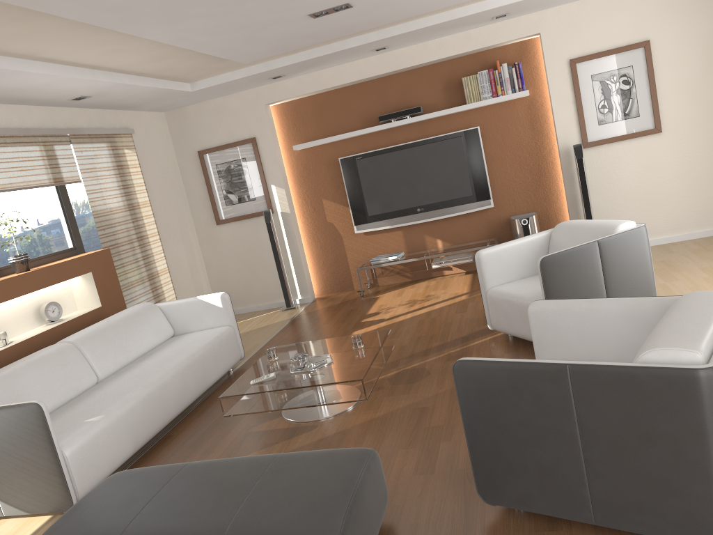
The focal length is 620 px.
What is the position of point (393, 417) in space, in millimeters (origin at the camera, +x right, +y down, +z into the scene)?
(211, 868, 3572)

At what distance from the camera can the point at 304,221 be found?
7.35m

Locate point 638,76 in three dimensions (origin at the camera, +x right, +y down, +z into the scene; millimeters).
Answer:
(2740, -1855, 5991)

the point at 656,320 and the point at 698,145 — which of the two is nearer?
the point at 656,320

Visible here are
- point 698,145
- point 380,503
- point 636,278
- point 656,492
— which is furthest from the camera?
point 698,145

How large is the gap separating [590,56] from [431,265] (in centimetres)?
265

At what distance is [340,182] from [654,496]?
18.2ft

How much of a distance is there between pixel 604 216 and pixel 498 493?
464 centimetres

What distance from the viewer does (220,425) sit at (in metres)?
4.05

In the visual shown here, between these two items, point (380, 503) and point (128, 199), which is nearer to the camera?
point (380, 503)

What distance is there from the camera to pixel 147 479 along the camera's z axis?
2656mm

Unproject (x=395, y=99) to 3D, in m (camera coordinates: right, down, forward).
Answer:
(0.43, -1.85, 6.81)

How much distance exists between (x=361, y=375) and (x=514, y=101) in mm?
4193

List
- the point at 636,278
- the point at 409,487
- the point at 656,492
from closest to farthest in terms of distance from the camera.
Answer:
the point at 656,492
the point at 409,487
the point at 636,278

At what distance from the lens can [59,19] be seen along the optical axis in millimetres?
3442

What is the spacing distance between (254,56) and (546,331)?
357 cm

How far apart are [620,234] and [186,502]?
307 centimetres

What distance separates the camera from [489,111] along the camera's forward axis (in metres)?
6.62

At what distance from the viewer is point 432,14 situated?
5.53 meters

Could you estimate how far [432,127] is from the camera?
6.79m

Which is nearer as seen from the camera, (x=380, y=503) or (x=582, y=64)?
(x=380, y=503)

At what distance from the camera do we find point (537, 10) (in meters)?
6.03

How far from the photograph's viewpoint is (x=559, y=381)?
6.93 feet
